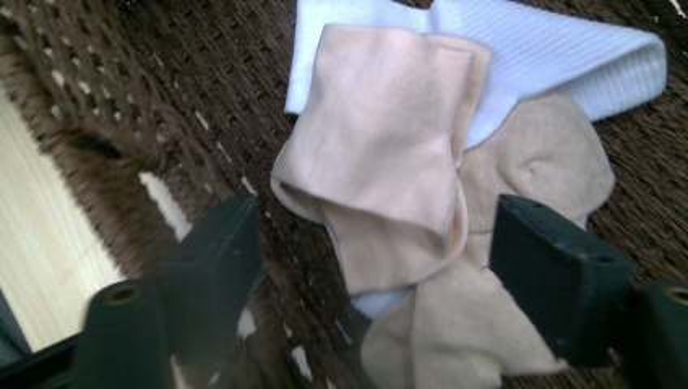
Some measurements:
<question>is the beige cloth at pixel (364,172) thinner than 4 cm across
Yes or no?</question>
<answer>No.</answer>
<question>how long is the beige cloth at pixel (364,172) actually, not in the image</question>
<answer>~13 cm.</answer>
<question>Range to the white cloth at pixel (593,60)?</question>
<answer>~16 cm.</answer>
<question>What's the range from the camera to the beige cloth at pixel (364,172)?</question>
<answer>~16 cm.</answer>
